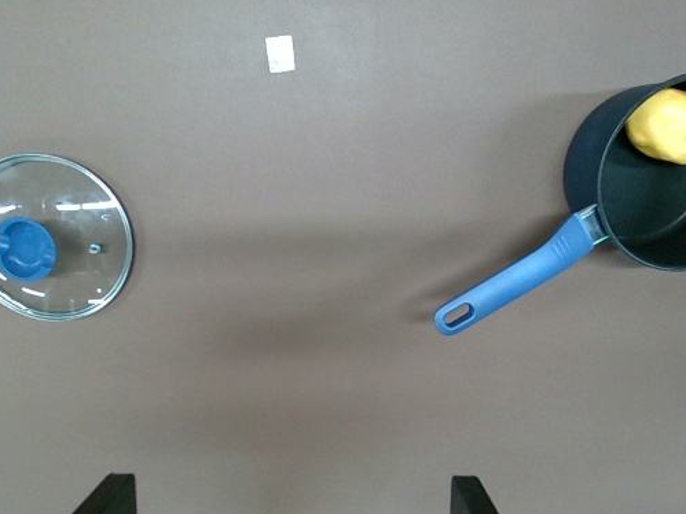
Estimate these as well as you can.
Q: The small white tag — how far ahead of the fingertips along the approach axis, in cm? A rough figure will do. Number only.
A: 35
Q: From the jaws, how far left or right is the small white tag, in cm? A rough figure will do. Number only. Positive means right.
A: -4
